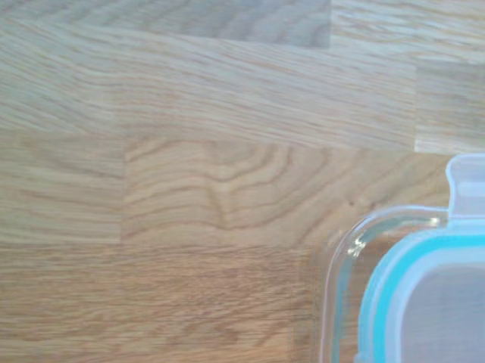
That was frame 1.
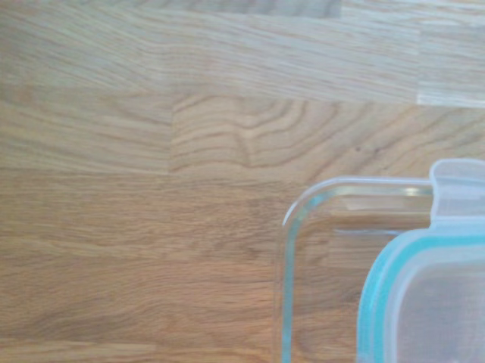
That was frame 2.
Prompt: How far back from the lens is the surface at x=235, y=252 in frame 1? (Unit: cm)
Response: 23 cm.

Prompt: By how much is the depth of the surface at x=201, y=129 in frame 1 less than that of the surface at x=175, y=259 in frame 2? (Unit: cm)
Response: 5 cm.

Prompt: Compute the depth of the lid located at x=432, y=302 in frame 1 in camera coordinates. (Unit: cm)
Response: 25 cm.

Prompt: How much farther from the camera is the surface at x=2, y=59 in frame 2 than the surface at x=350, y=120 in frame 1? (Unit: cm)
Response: 4 cm.

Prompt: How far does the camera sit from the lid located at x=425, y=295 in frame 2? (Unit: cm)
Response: 28 cm.

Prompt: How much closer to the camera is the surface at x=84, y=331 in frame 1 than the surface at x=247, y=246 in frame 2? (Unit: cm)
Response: 7 cm.

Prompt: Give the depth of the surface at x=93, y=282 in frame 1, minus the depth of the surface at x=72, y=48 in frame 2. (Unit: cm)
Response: -7 cm.

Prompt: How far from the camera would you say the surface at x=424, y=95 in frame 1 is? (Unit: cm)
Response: 25 cm.

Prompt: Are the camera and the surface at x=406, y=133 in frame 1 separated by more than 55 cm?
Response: No.

